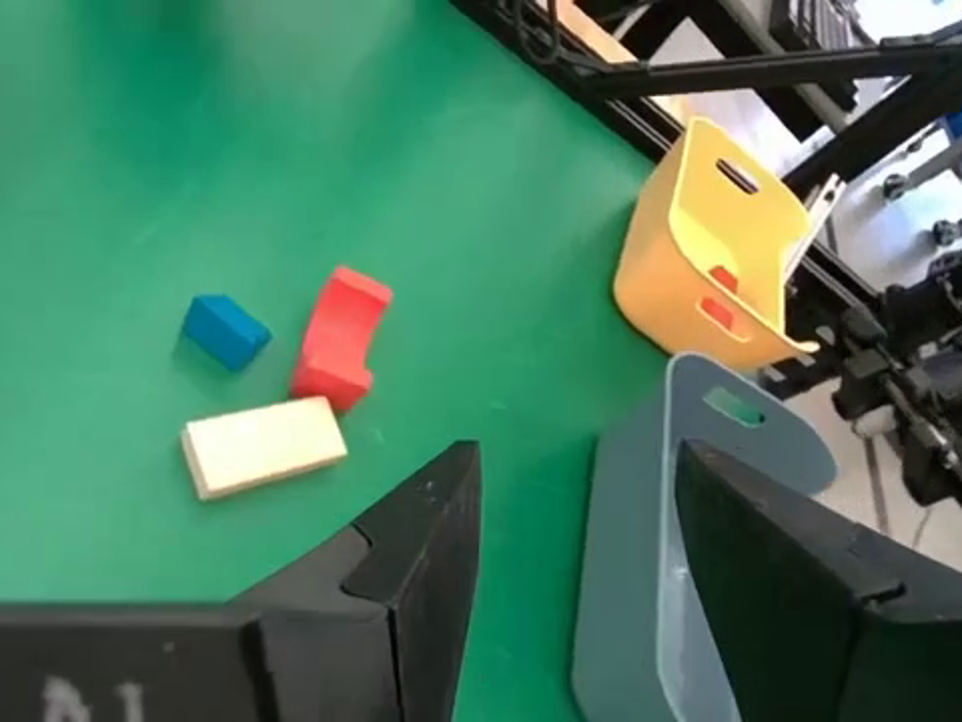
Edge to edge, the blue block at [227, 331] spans 33mm.
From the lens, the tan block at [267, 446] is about 268mm away.
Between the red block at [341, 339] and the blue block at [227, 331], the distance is 53mm.
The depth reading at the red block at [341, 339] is 309mm.
